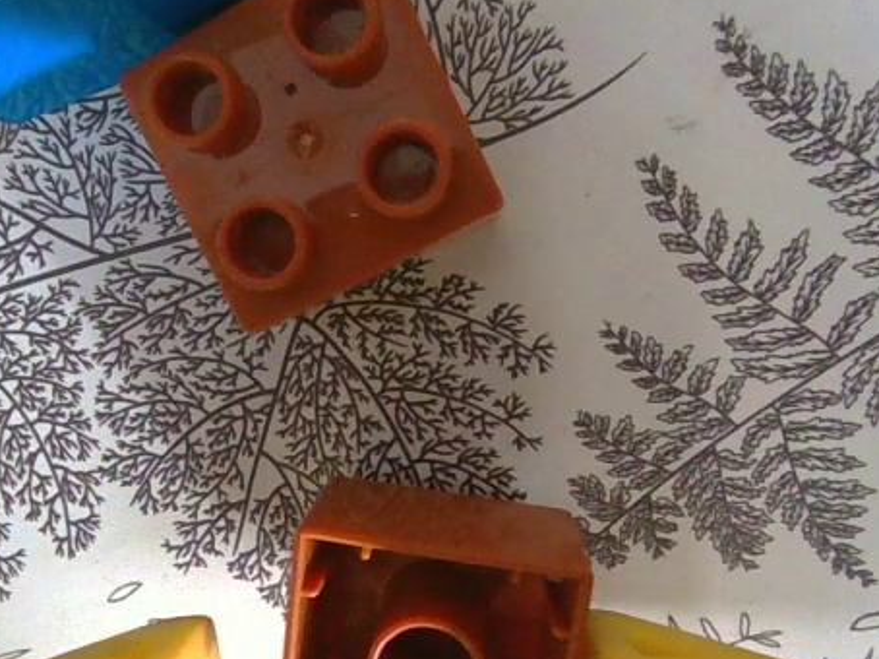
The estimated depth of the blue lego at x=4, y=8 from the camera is 7.1 centimeters.
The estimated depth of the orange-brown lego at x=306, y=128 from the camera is 7.7 centimeters.
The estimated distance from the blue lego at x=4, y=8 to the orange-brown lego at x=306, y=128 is 3.1 centimeters.
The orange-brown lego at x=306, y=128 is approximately 3.1 centimeters in width.
